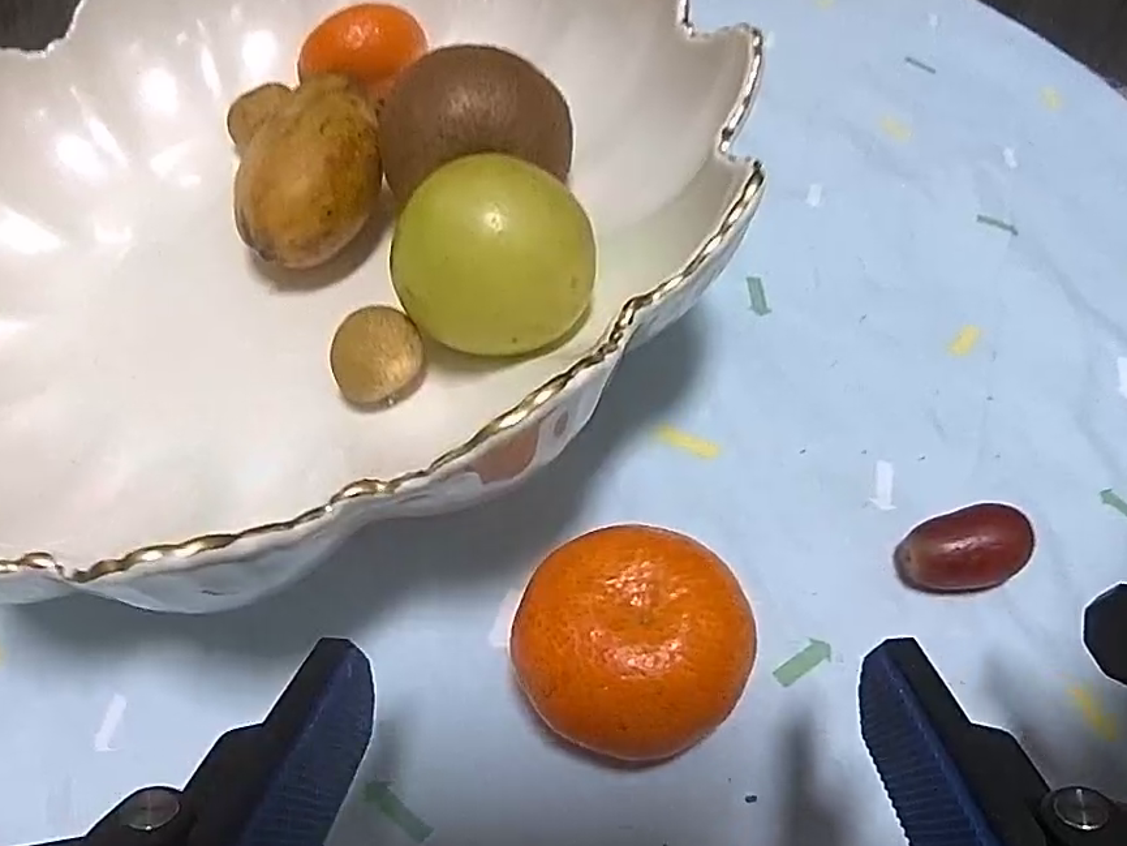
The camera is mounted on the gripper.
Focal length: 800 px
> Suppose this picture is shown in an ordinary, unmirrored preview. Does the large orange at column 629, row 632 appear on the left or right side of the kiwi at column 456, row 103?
right
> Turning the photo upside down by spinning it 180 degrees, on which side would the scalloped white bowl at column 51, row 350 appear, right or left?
right
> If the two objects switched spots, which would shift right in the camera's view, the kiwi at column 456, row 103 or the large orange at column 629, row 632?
the kiwi
